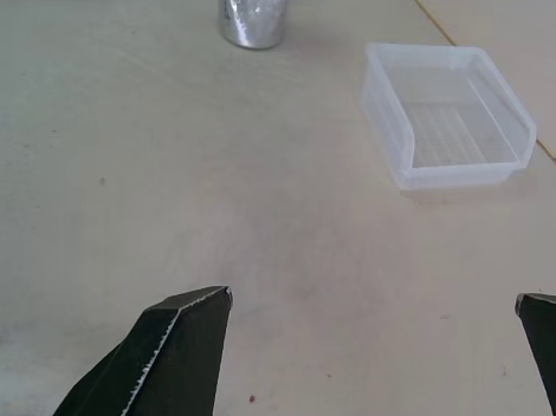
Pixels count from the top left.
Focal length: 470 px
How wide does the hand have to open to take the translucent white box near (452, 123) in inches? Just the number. 4.3
